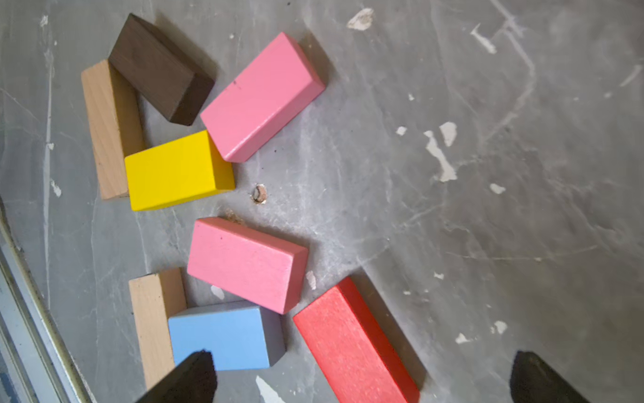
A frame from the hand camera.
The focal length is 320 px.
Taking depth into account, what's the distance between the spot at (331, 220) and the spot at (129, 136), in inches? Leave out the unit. 5.4
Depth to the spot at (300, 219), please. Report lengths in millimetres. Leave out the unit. 170
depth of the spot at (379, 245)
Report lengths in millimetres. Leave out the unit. 153
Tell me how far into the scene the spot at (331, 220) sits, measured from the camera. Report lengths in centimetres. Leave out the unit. 16.3
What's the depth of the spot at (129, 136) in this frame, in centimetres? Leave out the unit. 20.6
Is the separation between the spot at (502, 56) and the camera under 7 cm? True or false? false
